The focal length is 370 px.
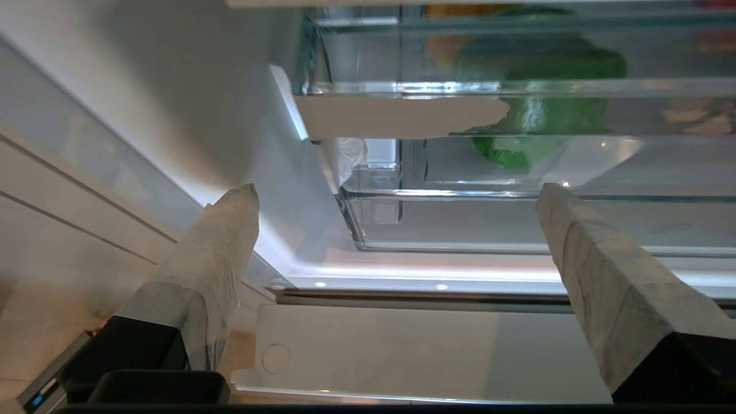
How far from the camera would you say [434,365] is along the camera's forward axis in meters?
0.266

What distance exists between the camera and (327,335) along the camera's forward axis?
278 millimetres

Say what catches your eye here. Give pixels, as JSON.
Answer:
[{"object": "drawer", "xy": [460, 196]}]

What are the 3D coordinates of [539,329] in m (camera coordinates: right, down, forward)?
(0.126, 0.090, 0.275)

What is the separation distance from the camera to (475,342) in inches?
10.76

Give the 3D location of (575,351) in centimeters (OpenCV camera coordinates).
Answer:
(14.8, 10.3, 26.6)

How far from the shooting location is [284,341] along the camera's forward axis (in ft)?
0.905

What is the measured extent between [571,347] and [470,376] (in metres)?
0.077

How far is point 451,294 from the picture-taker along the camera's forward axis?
0.284 metres

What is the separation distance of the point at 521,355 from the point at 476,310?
0.044m

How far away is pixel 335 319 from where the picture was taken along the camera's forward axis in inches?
11.16

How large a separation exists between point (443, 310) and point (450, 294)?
15mm

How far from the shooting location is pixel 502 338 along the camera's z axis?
0.898ft

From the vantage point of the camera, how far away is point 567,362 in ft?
0.863

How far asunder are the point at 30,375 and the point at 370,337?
101.0 cm
